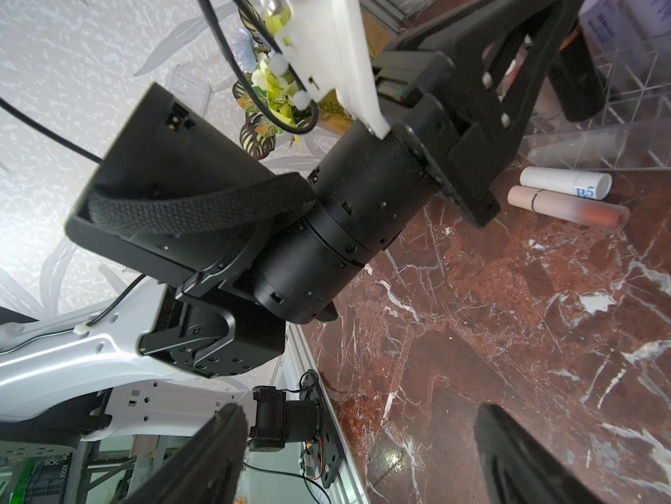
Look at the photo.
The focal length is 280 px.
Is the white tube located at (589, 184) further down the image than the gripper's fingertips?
No
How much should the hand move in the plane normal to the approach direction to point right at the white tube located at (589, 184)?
17.6 cm right; 3.3 cm up
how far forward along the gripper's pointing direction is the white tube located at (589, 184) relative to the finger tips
Roughly 15.7 cm
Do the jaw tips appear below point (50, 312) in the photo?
Yes
